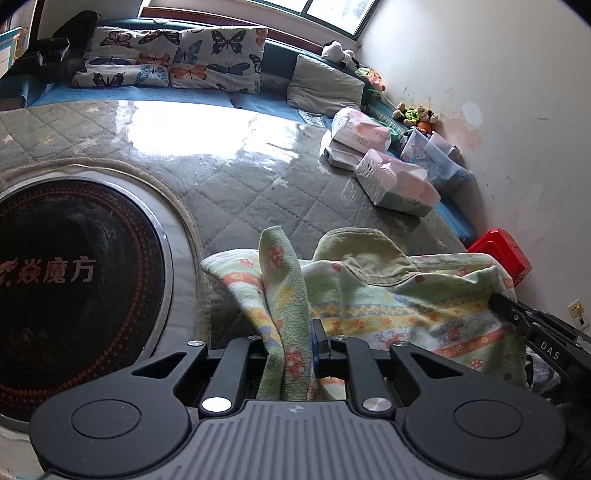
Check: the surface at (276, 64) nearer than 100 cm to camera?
no

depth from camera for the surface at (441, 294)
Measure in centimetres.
24.7

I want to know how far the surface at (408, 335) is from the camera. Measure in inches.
8.1

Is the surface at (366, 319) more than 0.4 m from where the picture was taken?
no

